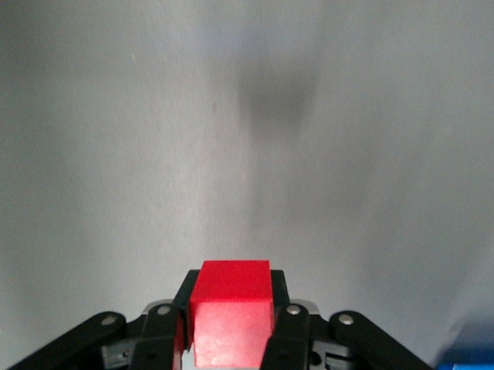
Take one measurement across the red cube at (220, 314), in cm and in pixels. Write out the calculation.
True size ≈ 3.5 cm
Edges: (189, 314), (273, 314)
Apparent size = 273 - 189 = 84 px
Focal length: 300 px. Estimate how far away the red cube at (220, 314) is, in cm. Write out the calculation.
Distance from the camera = focal length * true size / apparent size = 300 * 3.5 / 84 = 12.5 cm
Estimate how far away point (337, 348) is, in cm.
10.2
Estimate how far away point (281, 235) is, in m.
0.280
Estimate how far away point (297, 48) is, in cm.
20.3
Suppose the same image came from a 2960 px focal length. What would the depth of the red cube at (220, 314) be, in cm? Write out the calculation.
Distance from the camera = focal length * true size / apparent size = 2960 * 3.5 / 84 = 123.3 cm
